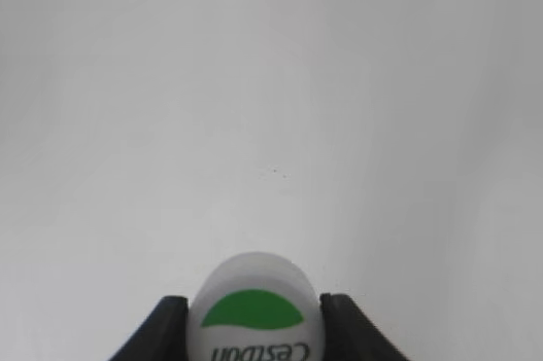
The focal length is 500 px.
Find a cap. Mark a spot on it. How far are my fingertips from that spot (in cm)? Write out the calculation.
Where the fingertips would meet: at (256, 333), depth ≈ 12.1 cm
Cap: at (256, 343), depth ≈ 10.7 cm
Ahead = object depth - fingertip depth = 10.7 - 12.1 = -1.4 cm
Right of the fingertips ≈ 0.0 cm
Down from the fingertips ≈ -0.1 cm
Distance = √(ahead² + right² + down²) = √((-1.4)² + 0.0² + (-0.1)²) = 1.4 cm
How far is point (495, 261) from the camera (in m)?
0.25
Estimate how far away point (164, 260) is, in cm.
26.2
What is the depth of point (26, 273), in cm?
26.8
